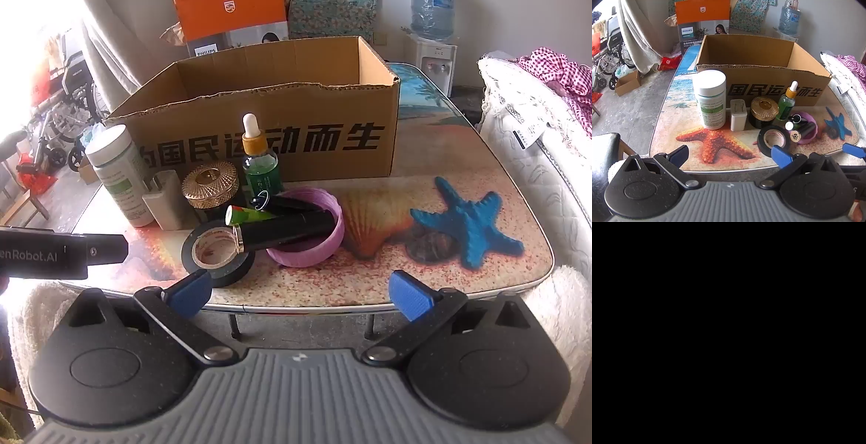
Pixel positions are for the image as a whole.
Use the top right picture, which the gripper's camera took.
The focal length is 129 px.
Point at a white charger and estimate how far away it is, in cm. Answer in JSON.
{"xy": [738, 116], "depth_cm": 22.8}
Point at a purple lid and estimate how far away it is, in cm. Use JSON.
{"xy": [815, 131], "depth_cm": 23.8}
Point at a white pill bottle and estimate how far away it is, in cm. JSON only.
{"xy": [711, 99], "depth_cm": 19.6}
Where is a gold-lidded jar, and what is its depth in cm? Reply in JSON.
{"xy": [764, 111], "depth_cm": 24.1}
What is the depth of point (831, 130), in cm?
27.3
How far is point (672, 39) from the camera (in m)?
1.348
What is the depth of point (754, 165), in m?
0.220
